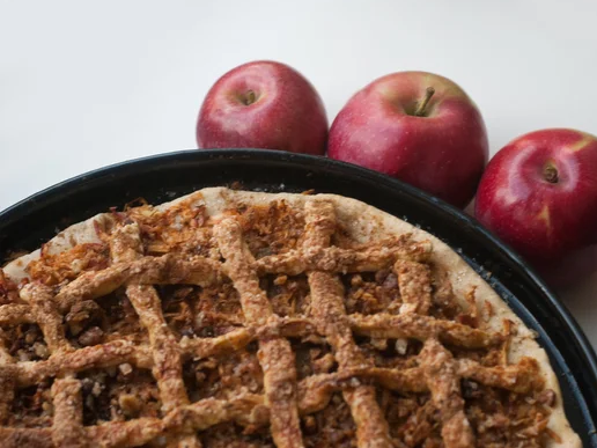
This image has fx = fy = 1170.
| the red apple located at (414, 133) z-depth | 558 mm |
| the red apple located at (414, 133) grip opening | 74 mm |
